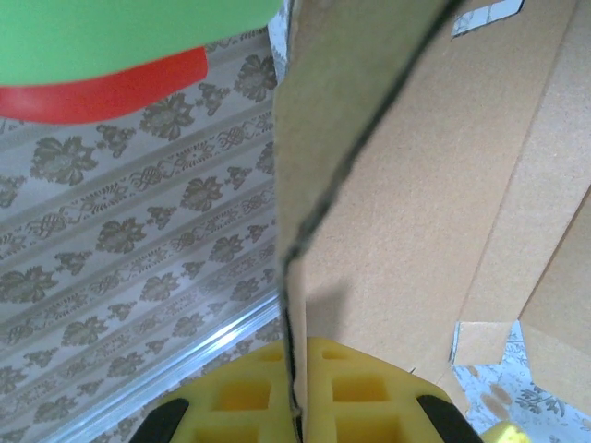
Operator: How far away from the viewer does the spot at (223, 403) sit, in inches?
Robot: 2.7 in
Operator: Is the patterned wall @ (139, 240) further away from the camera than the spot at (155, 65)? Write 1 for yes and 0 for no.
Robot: 1
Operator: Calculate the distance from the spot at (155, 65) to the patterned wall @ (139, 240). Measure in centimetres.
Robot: 42.3 cm
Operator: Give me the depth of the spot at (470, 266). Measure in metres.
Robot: 0.187 m
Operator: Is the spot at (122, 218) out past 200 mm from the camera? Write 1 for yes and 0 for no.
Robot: 1
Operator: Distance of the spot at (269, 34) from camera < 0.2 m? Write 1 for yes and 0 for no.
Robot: 0
